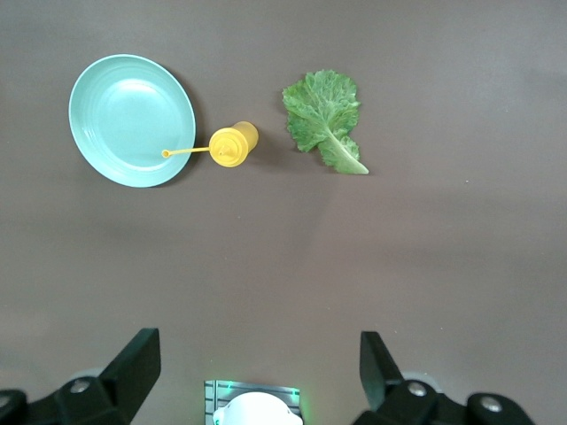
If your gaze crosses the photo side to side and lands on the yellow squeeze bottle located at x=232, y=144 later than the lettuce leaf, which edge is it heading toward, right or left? left
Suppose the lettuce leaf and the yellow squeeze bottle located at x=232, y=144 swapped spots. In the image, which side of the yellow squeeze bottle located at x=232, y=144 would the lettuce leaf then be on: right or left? left
